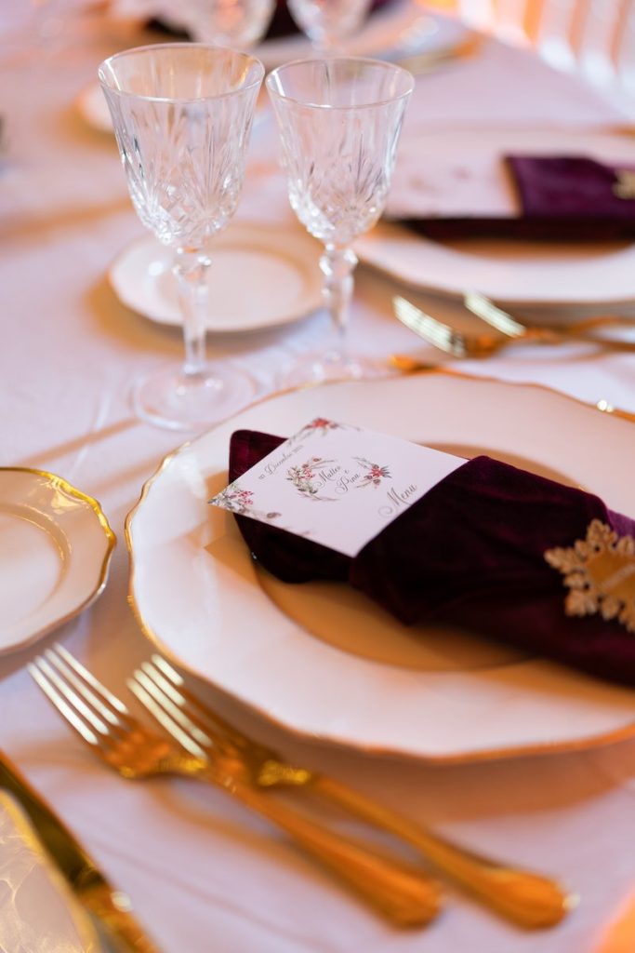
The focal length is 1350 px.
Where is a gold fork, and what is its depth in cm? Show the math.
Location: (272, 772)
Edges: (127, 681), (562, 918)
Apparent size = √((562 − 127)² + (918 − 681)²) = 495 px
Actual size ≈ 18.0 cm
Distance = focal length × actual size ÷ apparent size = 1350 × 18.0 ÷ 495 = 49.1 cm
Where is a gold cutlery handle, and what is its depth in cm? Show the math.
Location: (464, 864)
Edges: (311, 782), (562, 917)
Apparent size = √((562 − 311)² + (917 − 782)²) = 285 px
Actual size ≈ 10.0 cm
Distance = focal length × actual size ÷ apparent size = 1350 × 10.0 ÷ 285 = 47.4 cm
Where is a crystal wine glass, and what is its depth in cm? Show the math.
Location: (184, 197)
Edges: (178, 43), (195, 429)
Apparent size = √((195 − 178)² + (429 − 43)²) = 386 px
Actual size ≈ 18.5 cm
Distance = focal length × actual size ÷ apparent size = 1350 × 18.5 ÷ 386 = 64.7 cm
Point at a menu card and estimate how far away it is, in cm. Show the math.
Location: (337, 484)
Edges: (209, 502), (465, 462)
Apparent size = √((465 − 209)² + (502 − 462)²) = 259 px
Actual size ≈ 10.9 cm
Distance = focal length × actual size ÷ apparent size = 1350 × 10.9 ÷ 259 = 56.8 cm
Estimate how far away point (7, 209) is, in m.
0.896
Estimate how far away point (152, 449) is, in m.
0.664
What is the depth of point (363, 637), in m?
0.532
